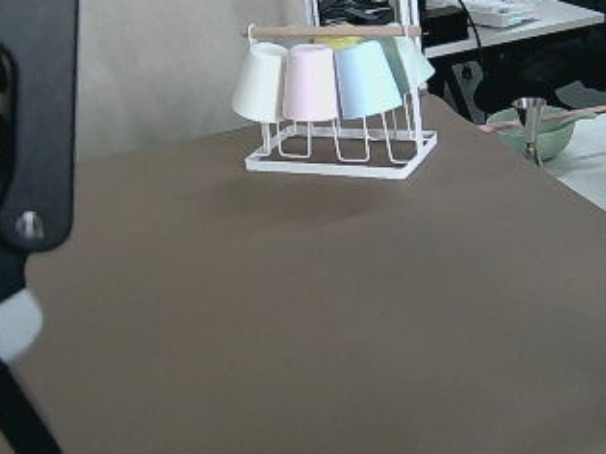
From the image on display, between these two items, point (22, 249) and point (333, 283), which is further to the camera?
point (333, 283)

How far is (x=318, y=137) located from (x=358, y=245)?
335 millimetres

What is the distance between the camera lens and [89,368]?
0.801 m

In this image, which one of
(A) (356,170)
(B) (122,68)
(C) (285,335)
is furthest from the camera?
(B) (122,68)

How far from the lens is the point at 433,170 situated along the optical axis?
3.597 feet

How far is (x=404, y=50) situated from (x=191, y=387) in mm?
553

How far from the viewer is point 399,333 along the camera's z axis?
0.779 m

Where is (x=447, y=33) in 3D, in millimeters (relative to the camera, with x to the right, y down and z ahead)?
(340, -456, 2056)

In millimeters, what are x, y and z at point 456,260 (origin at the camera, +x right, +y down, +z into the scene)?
(153, 33, 881)

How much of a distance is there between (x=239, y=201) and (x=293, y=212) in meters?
0.089

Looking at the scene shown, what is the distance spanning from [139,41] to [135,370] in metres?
1.173

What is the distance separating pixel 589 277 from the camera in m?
0.814

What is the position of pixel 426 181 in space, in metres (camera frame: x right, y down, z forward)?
(0.148, -0.054, 1.062)

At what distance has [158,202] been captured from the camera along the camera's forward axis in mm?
1122

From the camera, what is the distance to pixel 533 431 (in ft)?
2.097

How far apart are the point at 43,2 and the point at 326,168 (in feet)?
3.181

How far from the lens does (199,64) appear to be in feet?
6.163

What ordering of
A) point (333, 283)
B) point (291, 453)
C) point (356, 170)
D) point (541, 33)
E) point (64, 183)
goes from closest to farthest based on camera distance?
point (64, 183), point (291, 453), point (333, 283), point (356, 170), point (541, 33)

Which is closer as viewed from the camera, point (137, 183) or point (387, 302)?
point (387, 302)

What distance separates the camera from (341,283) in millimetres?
870

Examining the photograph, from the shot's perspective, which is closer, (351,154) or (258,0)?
(351,154)

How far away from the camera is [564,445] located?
622 mm

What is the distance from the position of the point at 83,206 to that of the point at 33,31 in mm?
1001
